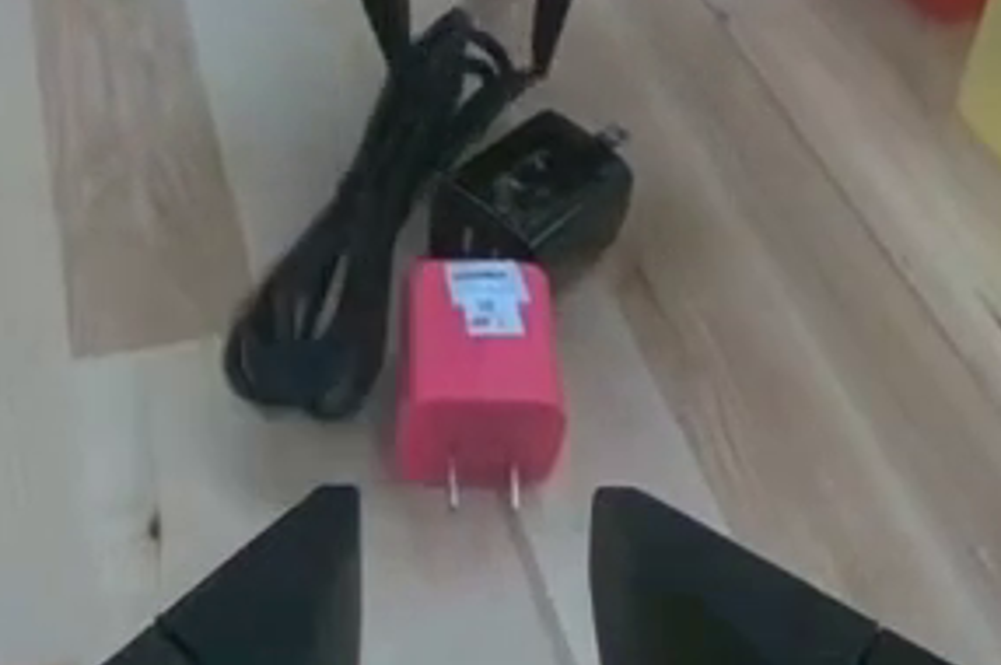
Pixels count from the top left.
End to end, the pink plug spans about 4.9 centimetres.
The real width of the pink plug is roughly 3.3 centimetres.
